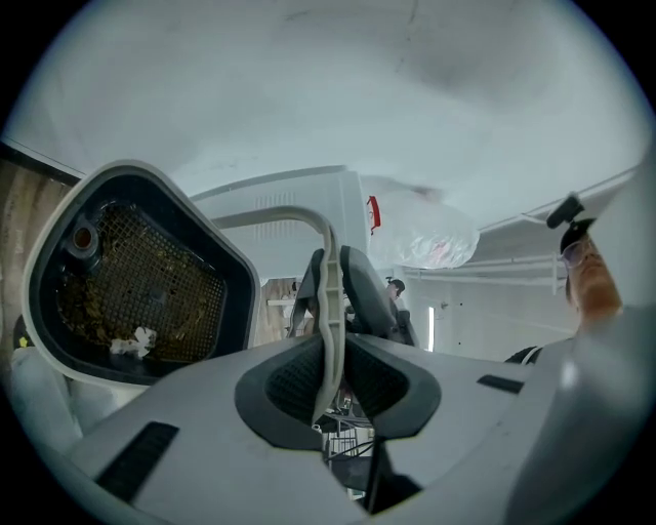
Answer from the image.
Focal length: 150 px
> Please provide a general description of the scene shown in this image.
The photo is a wide-angle view from a gripper whose dark grey fingers are around a pale, curved handle attached to a dark container with a mesh-like interior and some debris inside. Behind it are a pale surface, a whitish box-like object and a translucent plastic bag. People are partly visible in the background and at the right.
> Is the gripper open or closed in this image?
Closed around a handle.
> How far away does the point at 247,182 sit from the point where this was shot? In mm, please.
395mm
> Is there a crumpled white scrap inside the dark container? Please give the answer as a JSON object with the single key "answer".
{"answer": "yes"}
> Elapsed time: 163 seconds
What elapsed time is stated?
163 seconds
